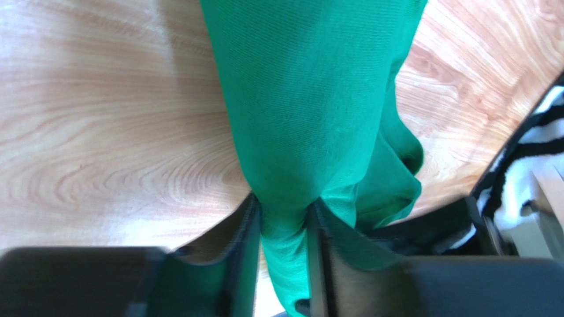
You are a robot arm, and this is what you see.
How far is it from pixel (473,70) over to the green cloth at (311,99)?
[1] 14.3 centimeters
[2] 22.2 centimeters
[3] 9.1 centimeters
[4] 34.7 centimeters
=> 2
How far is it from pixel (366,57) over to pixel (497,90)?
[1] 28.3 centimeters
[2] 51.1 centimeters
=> 1
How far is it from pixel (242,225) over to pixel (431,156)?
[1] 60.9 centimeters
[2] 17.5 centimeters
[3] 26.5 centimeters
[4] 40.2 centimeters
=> 3
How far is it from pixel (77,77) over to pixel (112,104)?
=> 1.4 centimeters
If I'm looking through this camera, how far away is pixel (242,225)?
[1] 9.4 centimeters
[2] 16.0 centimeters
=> 1
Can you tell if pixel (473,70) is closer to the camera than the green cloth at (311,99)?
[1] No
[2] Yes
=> 1
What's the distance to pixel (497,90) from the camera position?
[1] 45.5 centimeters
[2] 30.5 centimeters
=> 2
